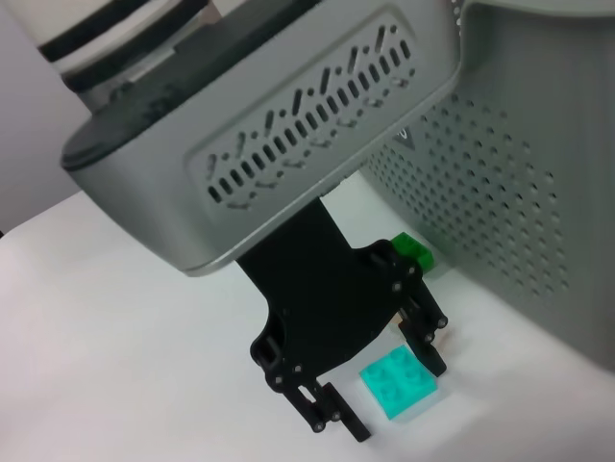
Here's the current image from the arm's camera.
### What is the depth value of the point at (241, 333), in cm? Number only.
40.3

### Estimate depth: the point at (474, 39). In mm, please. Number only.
206

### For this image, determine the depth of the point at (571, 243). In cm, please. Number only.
23.6

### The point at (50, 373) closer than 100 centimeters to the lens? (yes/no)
Yes

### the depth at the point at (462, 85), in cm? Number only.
23.5

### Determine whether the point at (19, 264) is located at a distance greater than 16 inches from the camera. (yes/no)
Yes

